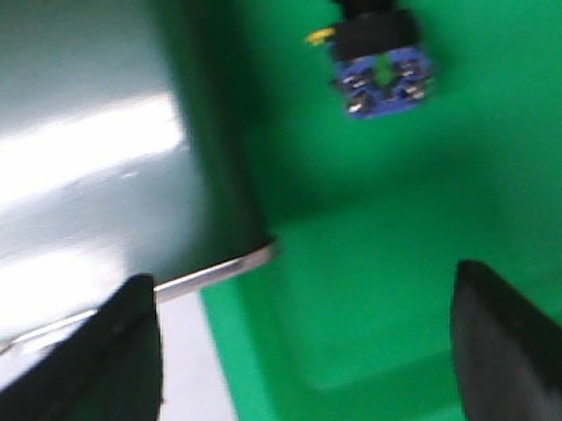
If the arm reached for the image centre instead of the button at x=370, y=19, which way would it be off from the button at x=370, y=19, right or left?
Left.
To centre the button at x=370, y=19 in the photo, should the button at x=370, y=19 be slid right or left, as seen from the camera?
Left.
